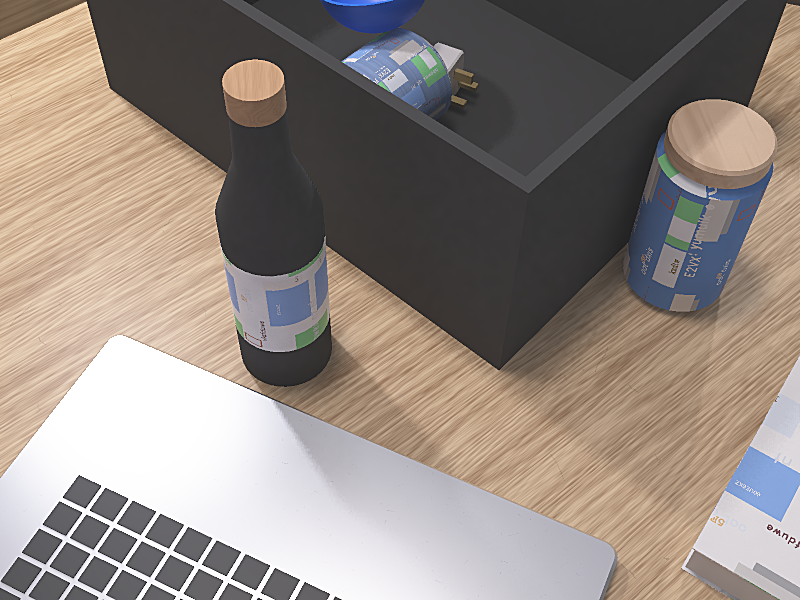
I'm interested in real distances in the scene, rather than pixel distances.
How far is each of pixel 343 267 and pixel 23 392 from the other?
0.227m

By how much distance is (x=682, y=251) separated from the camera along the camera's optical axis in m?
0.664

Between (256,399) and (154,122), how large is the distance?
0.915 feet

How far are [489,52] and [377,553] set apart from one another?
45.4cm

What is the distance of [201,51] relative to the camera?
70.2cm

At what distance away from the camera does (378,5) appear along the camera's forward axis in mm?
738

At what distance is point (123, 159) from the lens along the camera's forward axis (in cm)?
79.7

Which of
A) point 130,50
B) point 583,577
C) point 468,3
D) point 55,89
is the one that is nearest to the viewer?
point 583,577

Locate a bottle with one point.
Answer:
(272, 235)

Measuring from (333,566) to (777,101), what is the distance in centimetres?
52.8

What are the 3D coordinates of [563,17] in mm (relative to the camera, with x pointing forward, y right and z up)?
(864, 135, 233)

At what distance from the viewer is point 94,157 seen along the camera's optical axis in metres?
0.797

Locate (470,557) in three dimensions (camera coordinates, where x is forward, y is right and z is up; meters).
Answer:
(0.596, 0.040, -0.146)

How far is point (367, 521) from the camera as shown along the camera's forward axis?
60.9 cm

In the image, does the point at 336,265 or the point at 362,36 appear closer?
the point at 336,265

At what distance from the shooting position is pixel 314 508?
613 mm

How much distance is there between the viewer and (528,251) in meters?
0.602

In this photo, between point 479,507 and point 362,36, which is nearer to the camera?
point 479,507
